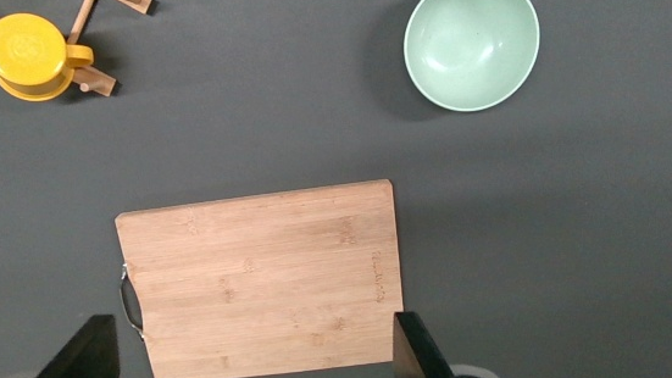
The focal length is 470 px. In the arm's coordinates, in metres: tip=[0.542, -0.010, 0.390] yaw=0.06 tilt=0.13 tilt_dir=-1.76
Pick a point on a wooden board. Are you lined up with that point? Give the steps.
Wooden board: pixel (260, 283)
Where the gripper would land: (288, 145)
Offset right in the image ≈ -0.037 m
Offset up in the image ≈ -0.170 m
Image right, in the arm's axes = (cos(yaw), sin(yaw)) = (cos(0.06), sin(0.06)) = (0.998, 0.060)
Image up, in the arm's axes = (-sin(yaw), cos(yaw)) = (-0.060, 0.998)
Move = offset right · image right + offset up · image up = -0.037 · (0.998, 0.060) + (-0.170) · (-0.060, 0.998) = (-0.027, -0.172) m
Goal = tip + move = (0.542, -0.010) + (-0.027, -0.172) = (0.515, -0.182) m
Distance to move = √((-0.027)² + (-0.172)²) = 0.174 m
Lined up (within 0.02 m)? 0.174 ≥ 0.02, so no
